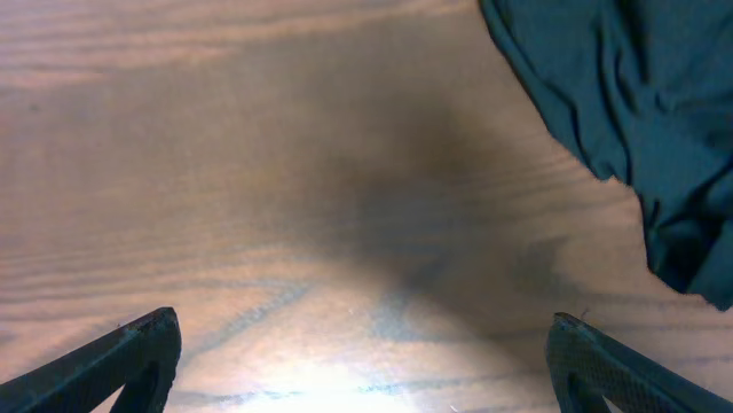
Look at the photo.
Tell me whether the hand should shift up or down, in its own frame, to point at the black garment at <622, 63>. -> up
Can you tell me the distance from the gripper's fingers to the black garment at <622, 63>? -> 9 in
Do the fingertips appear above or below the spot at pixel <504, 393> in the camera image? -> above
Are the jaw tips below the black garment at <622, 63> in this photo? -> yes
